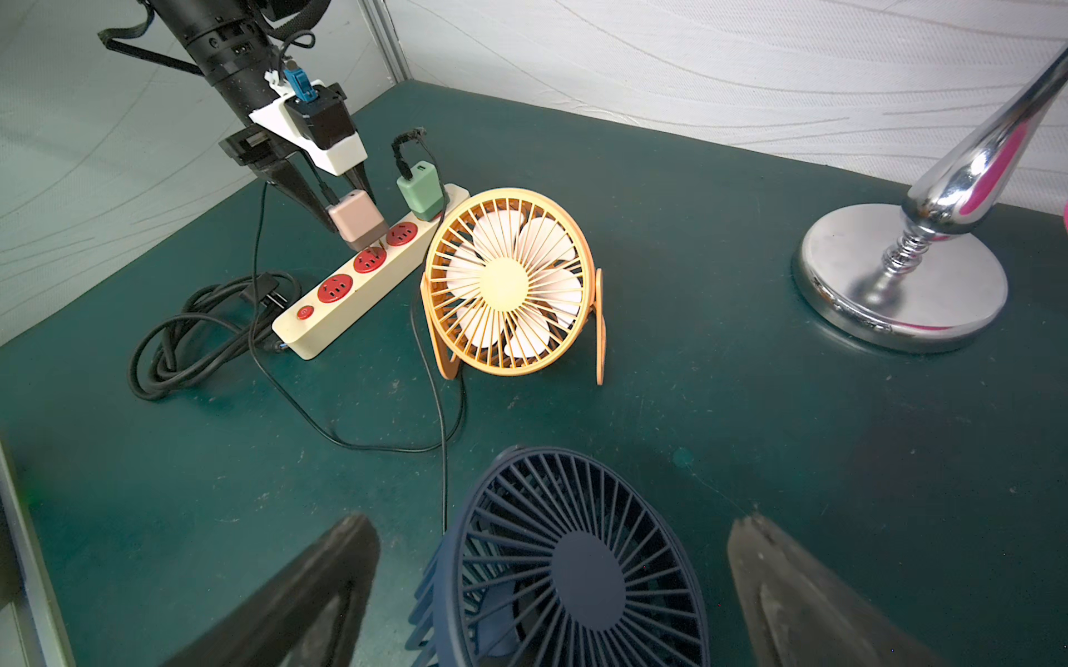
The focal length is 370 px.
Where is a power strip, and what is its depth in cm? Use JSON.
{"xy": [342, 297], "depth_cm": 39.1}
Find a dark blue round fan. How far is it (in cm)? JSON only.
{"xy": [561, 580], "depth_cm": 16.4}
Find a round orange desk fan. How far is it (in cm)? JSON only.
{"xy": [509, 288], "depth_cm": 29.3}
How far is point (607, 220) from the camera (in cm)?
45.5
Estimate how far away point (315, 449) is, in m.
0.326
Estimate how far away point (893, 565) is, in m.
0.230
